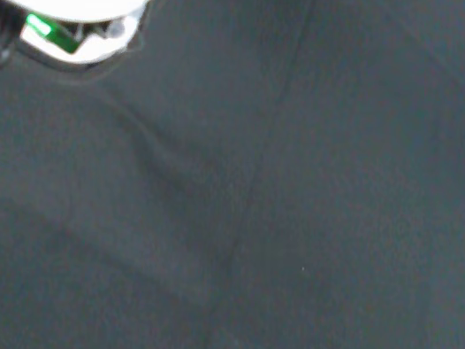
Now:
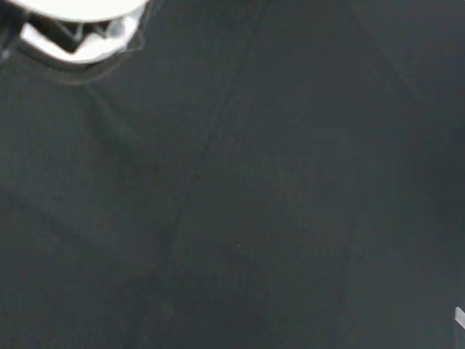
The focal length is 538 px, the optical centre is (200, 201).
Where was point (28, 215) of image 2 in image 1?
[78, 248]
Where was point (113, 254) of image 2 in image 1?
[169, 284]
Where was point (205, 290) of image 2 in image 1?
[272, 318]
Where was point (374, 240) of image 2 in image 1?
[457, 254]
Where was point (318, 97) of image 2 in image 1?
[373, 108]
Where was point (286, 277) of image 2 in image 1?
[362, 300]
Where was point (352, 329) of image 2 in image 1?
out of view
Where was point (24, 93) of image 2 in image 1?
[66, 128]
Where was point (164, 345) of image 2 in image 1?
out of view
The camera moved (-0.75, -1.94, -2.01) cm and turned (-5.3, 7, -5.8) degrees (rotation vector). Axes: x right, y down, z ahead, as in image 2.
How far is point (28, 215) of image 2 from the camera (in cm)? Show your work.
Match in image 1: (78, 248)
Lens distortion: small
With the camera's turn undone = (78, 248) rotated by (5.3, -7, 5.8) degrees = (5, 183)
Shift in y = 183 − 215 = -32 px
Pixels from centre = 183 − 201 = -18 px
Depth = (focal length × move down − pixels from centre × move ahead) ÷ shift = (538 × (-1.94) − (-18) × (-2.01)) ÷ (-32) = (-1043.72 − 36.18) ÷ (-32) = -1079.9 ÷ (-32) = 33.7 cm
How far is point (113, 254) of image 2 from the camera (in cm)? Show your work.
Match in image 1: (169, 284)
Lens distortion: small
With the camera's turn undone = (169, 284) rotated by (5.3, -7, 5.8) degrees = (97, 228)
Shift in y = 228 − 254 = -26 px
Pixels from centre = 228 − 201 = 27 px
Depth = (focal length × move down − pixels from centre × move ahead) ÷ shift = (538 × (-1.94) − 27 × (-2.01)) ÷ (-26) = (-1043.72 − (-54.27)) ÷ (-26) = -989.45 ÷ (-26) = 38.1 cm
